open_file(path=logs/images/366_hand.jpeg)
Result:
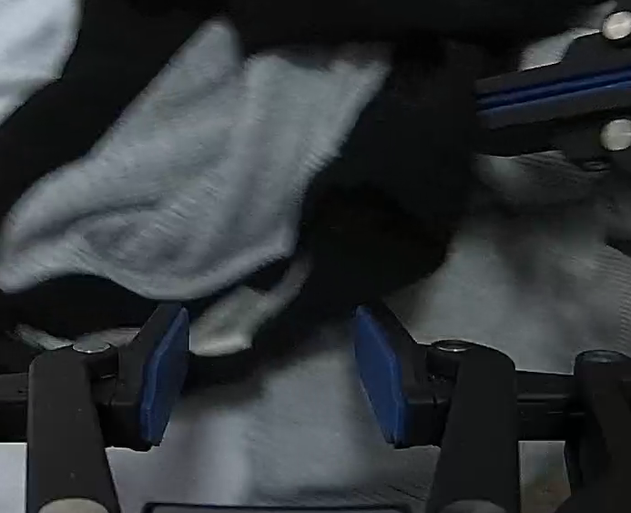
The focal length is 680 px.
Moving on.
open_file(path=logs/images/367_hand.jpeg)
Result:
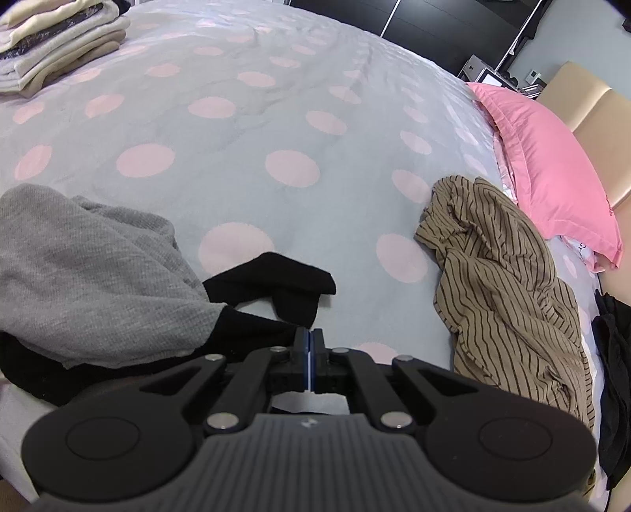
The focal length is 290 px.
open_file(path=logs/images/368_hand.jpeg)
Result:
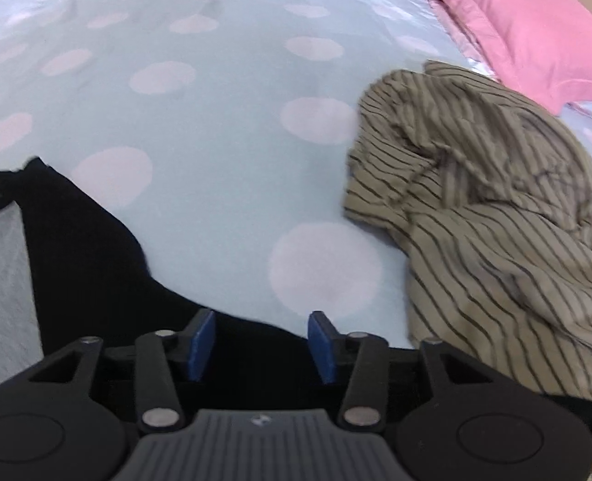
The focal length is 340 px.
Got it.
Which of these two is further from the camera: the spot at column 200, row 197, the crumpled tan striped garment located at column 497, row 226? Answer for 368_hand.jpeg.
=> the spot at column 200, row 197
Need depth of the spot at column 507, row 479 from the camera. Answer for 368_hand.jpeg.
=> 4 cm
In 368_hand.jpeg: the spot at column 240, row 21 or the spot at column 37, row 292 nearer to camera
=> the spot at column 37, row 292
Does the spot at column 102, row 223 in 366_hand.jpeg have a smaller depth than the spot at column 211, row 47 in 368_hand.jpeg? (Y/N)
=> Y
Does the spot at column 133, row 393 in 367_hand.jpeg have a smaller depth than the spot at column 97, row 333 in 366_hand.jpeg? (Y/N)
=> Y
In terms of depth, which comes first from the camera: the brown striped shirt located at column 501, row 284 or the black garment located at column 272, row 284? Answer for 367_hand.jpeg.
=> the black garment
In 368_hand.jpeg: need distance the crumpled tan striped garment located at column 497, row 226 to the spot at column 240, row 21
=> 42 cm
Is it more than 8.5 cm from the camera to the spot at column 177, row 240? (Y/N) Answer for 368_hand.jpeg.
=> Y
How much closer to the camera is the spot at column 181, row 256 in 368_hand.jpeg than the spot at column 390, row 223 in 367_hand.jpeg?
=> 16 cm
